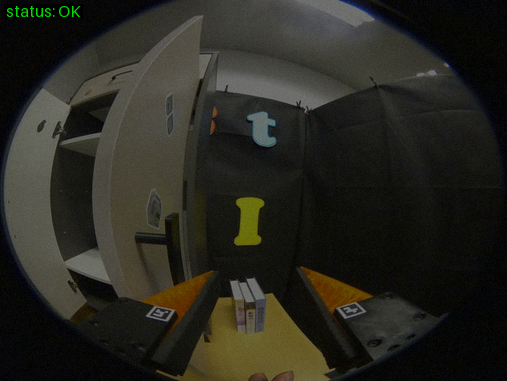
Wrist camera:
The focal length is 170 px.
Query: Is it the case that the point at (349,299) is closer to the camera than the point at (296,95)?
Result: yes
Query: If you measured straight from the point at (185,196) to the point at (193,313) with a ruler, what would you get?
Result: 0.271 m
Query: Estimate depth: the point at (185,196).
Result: 0.313 m
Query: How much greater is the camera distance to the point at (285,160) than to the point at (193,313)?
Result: 1.017 m
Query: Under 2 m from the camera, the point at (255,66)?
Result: yes
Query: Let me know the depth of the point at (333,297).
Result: 0.078 m
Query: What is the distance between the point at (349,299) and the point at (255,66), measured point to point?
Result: 1.880 m
